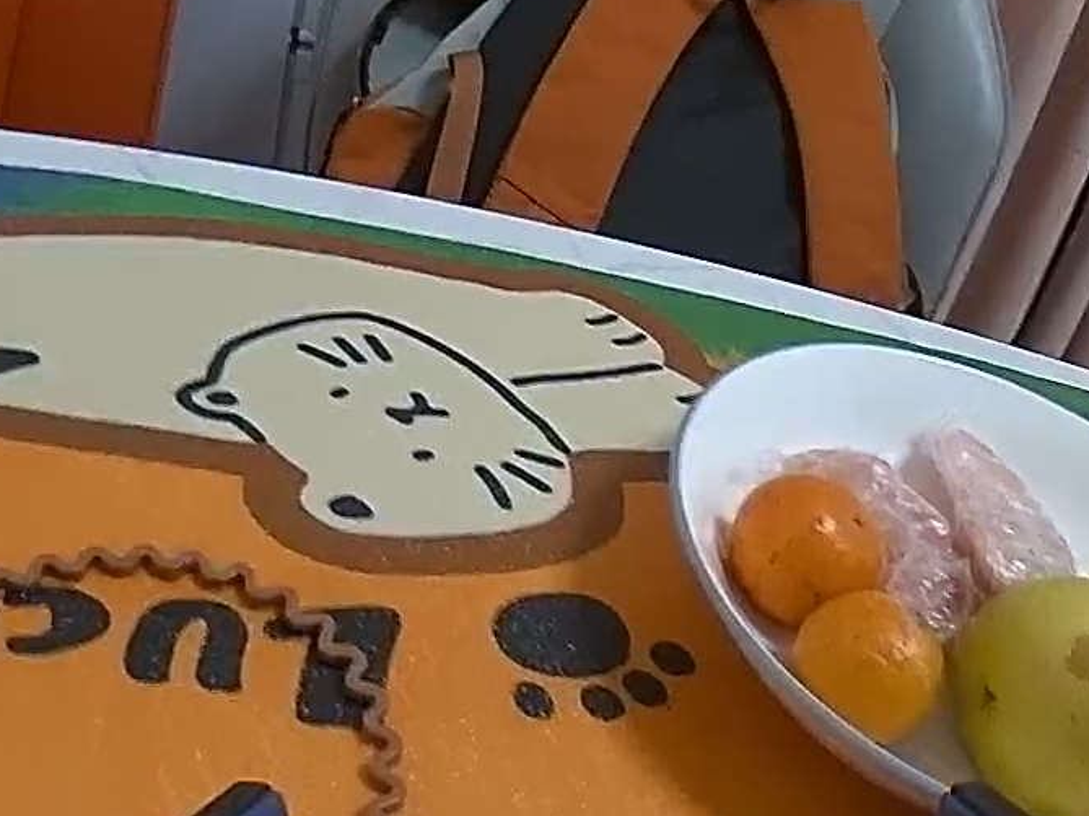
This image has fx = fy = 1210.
For the backpack at (624, 92) to get to the white plate at (795, 401), it must be dragged across the image to the right.
To place the backpack at (624, 92) at the orange at (868, 658), the robot would have to move it horizontally to the right in the image.
Sliding the backpack at (624, 92) over to the white plate at (795, 401) would move it in the image in this vertical direction: down.
the depth move for the orange at (868, 658) to reach the backpack at (624, 92), relative to the camera, is farther
Pushing the white plate at (795, 401) to the backpack at (624, 92) moves it, in depth from the camera, farther
Vertical direction of the white plate at (795, 401) from the orange at (868, 658) in the frame: up
